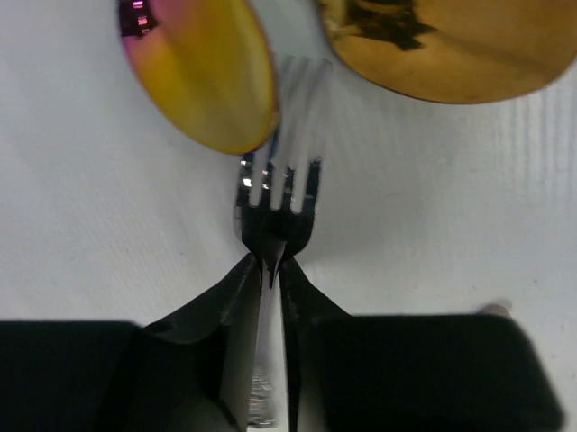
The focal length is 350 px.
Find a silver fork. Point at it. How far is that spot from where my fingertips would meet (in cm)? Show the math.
Where the fingertips would meet: pixel (271, 261), depth ≈ 14.9 cm
Silver fork: pixel (275, 229), depth ≈ 13.1 cm
Ahead = object depth - fingertip depth = 13.1 - 14.9 = -1.8 cm
Right of the fingertips ≈ 0.2 cm
Down from the fingertips ≈ -1.4 cm
Total distance = sqrt(ahead^2 + right^2 + down^2) = sqrt((-1.8)^2 + 0.2^2 + (-1.4)^2) = 2.3 cm
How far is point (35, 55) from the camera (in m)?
0.115
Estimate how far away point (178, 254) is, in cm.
15.0
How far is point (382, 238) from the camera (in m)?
0.137
